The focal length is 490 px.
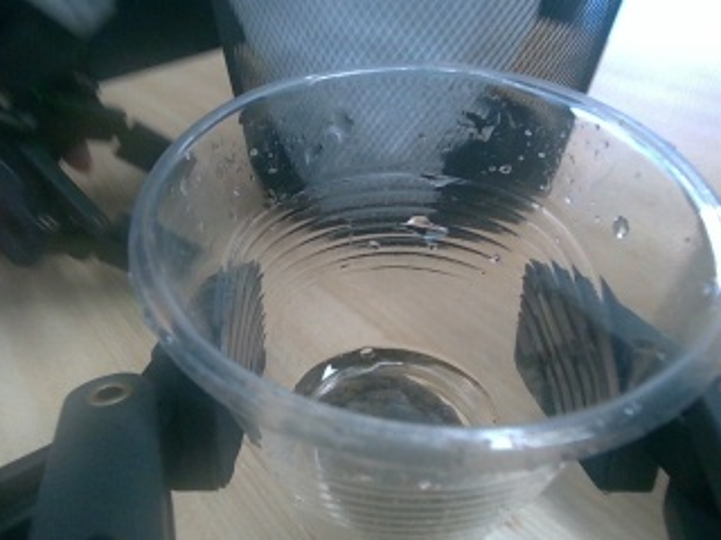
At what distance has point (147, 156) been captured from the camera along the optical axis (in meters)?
0.28

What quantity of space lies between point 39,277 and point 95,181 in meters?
0.07

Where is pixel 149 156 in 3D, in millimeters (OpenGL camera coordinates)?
(-120, 65, -275)

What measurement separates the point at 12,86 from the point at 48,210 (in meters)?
0.05

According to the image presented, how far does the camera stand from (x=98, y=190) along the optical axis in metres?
0.29

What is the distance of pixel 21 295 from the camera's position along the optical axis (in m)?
0.24

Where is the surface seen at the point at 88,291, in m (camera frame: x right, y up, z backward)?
(-0.135, -0.011, -0.240)

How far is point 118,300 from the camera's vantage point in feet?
0.77

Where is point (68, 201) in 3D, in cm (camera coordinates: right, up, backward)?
(-11.8, 2.8, -19.4)

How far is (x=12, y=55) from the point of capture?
0.19 m

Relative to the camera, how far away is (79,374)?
202 millimetres

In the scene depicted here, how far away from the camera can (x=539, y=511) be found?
158 millimetres

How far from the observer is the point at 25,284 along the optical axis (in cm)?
24.5

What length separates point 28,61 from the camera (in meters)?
0.19
